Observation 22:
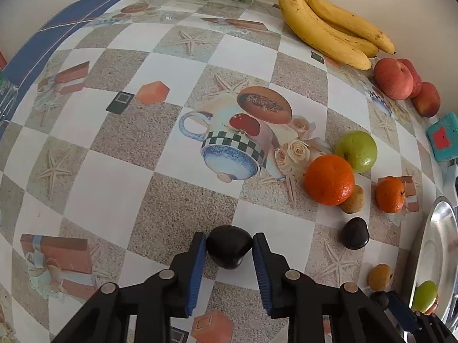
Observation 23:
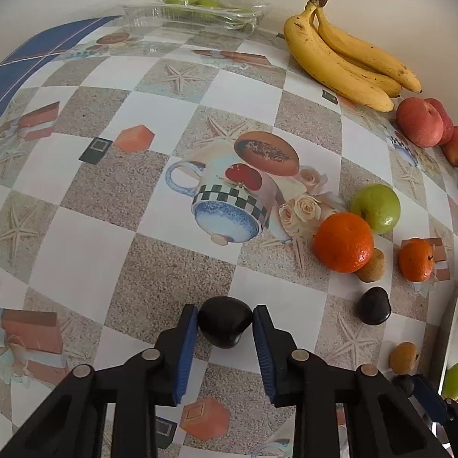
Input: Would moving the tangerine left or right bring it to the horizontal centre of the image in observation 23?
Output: left
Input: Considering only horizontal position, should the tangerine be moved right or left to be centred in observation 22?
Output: left
